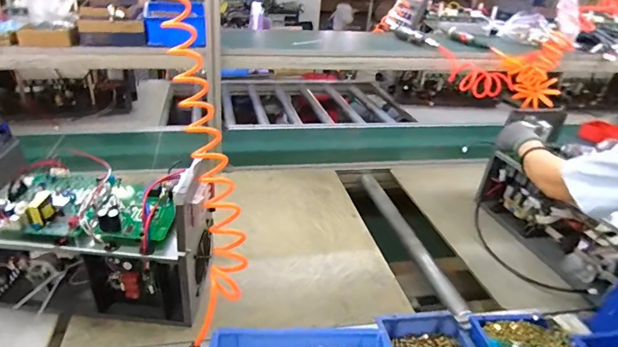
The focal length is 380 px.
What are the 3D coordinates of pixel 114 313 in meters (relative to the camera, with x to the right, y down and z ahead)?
(-0.386, 0.277, 0.726)

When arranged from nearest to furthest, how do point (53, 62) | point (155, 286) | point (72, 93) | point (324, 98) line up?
point (155, 286), point (53, 62), point (72, 93), point (324, 98)

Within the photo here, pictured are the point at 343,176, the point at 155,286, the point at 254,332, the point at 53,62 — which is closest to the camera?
the point at 254,332

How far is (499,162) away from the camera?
1161 mm

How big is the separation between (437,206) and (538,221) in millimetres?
250

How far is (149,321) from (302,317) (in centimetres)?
30.4

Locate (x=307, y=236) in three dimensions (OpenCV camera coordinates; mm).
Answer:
(-10, 162, 1000)

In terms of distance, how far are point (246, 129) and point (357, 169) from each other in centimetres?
47.3

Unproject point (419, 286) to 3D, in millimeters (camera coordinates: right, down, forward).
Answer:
(320, 334, 1186)

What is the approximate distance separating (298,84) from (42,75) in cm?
130.1

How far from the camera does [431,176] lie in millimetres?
1332

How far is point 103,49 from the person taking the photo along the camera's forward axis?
3.073 ft

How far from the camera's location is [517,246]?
1139 millimetres

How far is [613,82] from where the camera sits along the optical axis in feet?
6.91

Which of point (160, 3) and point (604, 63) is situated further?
point (604, 63)

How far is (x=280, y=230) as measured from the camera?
1.00 metres

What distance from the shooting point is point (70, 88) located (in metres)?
1.45

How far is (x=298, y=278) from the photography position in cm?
87.7

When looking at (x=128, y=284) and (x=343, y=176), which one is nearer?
(x=128, y=284)

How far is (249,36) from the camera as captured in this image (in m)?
1.35

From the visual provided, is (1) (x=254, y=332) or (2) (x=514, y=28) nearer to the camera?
(1) (x=254, y=332)

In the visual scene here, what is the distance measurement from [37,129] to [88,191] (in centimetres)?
79.8

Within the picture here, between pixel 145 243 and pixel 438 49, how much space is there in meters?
1.01
